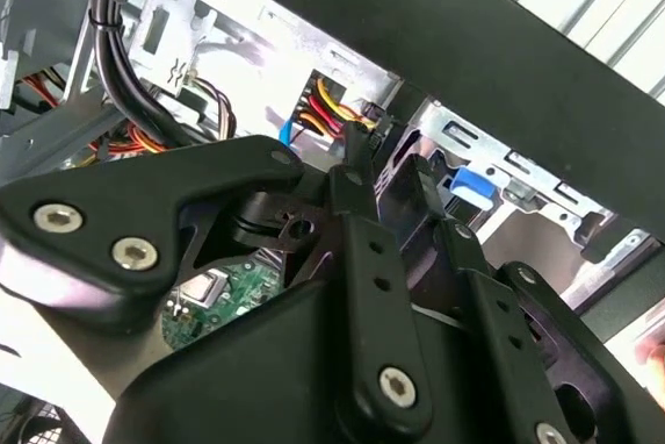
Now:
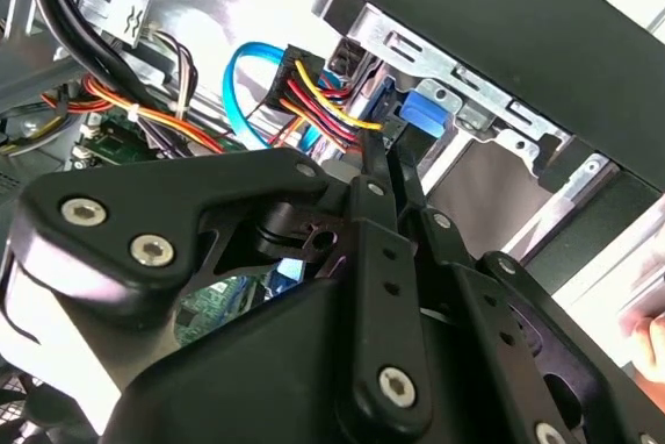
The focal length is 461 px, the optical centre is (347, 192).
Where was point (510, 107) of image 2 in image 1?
[557, 188]
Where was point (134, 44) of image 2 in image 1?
[176, 94]
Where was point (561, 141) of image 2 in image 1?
[604, 217]
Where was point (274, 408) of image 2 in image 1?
on the gripper
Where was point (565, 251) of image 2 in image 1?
[604, 316]
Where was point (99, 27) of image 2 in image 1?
[142, 76]
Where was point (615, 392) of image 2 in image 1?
on the gripper
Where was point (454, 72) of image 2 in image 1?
[507, 157]
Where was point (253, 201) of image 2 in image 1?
on the gripper
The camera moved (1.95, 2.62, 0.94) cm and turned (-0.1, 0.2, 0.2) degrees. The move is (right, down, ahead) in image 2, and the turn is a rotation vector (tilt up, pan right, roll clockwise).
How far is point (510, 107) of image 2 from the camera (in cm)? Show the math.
In image 1: (557, 188)
Lens distortion: small
Without the rotation = (557, 188) rotated by (0.1, -0.2, -0.2) degrees = (555, 186)
Disparity in y = 186 - 107 = 79 px
Pixels from centre = 186 - 192 = -6 px
Depth = (focal length * move down - pixels from centre * move ahead) / disparity = (461 * 2.62 - (-6) * 0.94) / 79 = (1207.82 - (-5.64)) / 79 = 1213.46 / 79 = 15.4 cm
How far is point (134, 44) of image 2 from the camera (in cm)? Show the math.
In image 1: (176, 94)
Lens distortion: small
Without the rotation = (176, 94) rotated by (0.1, -0.2, -0.2) degrees = (174, 94)
Disparity in y = 94 - 44 = 50 px
Pixels from centre = 94 - 192 = -98 px
Depth = (focal length * move down - pixels from centre * move ahead) / disparity = (461 * 2.62 - (-98) * 0.94) / 50 = (1207.82 - (-92.12)) / 50 = 1299.94 / 50 = 26.0 cm
